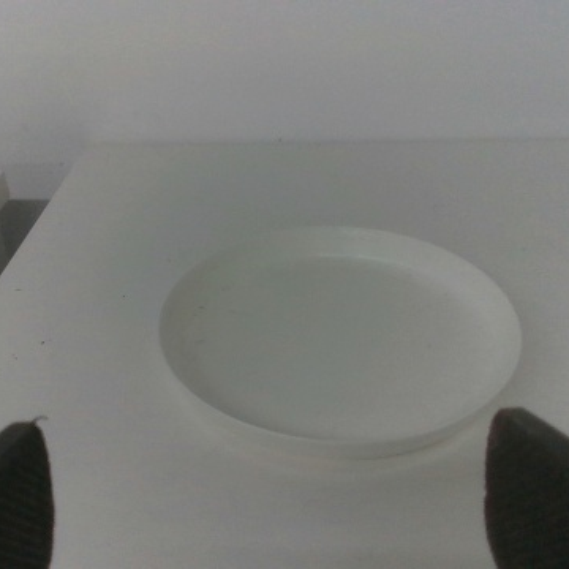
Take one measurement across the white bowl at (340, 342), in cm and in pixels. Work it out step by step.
Actual size ≈ 18.4 cm
Edge pixels: (176, 285), (503, 388)
Apparent size = √((503 − 176)² + (388 − 285)²) = 343 px
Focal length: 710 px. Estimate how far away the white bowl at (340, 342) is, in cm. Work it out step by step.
Depth = focal length × actual size ÷ apparent size = 710 × 18.4 ÷ 343 = 38.1 cm
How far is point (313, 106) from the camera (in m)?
0.593
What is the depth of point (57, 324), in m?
0.409
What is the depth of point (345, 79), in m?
0.578
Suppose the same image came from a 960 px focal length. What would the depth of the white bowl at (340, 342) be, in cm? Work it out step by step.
Depth = focal length × actual size ÷ apparent size = 960 × 18.4 ÷ 343 = 51.5 cm
